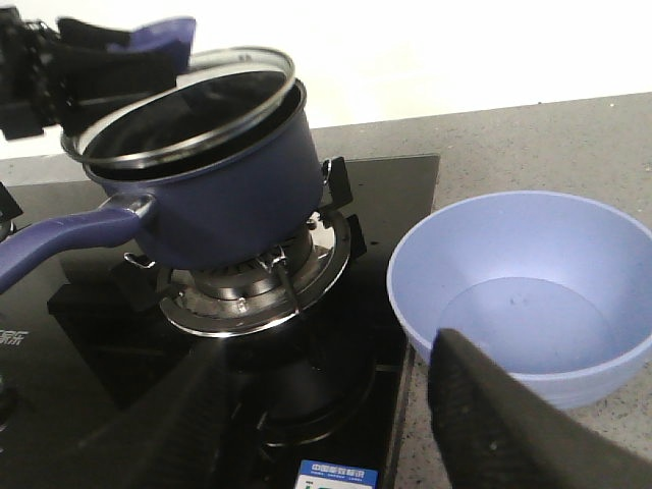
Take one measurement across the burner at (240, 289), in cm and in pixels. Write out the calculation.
True size ≈ 16.3 cm
Edge pixels: (166, 317), (350, 249)
Apparent size = √((350 − 166)² + (317 − 249)²) = 196 px
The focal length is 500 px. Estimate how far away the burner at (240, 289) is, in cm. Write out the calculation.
Depth = focal length × true size / apparent size = 500 × 16.3 / 196 = 41.6 cm
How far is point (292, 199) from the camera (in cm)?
35.8
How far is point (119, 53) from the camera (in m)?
0.314
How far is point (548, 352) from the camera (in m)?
0.305
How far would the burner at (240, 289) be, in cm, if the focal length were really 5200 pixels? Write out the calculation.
Depth = focal length × true size / apparent size = 5200 × 16.3 / 196 = 432.4 cm
